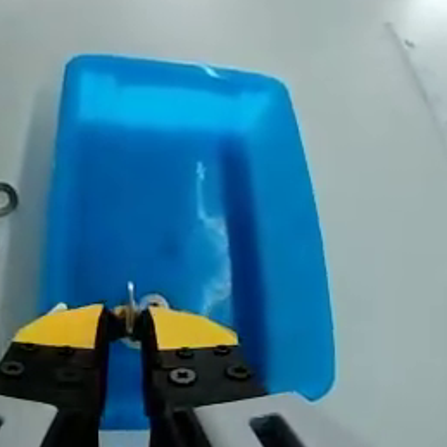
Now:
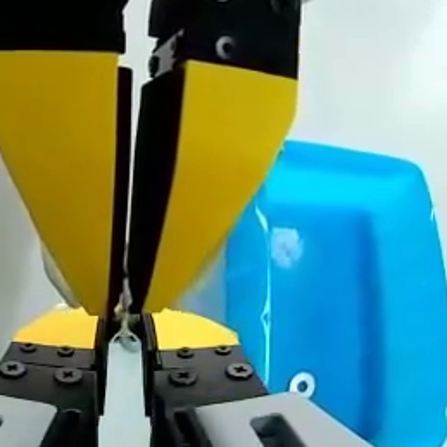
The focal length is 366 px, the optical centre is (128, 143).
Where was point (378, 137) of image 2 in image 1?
[265, 70]
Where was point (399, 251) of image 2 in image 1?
[268, 173]
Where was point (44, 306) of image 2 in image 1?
out of view
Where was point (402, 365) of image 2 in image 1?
[280, 297]
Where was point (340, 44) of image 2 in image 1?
out of view
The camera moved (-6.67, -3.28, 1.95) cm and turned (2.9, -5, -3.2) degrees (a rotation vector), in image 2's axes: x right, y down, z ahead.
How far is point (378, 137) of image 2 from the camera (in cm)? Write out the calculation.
Match in image 1: (265, 70)
Lens distortion: too large to triangulate
Depth ≈ 24.6 cm
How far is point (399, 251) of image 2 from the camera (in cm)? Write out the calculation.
Match in image 1: (268, 173)
Lens distortion: too large to triangulate
Depth ≈ 16.7 cm
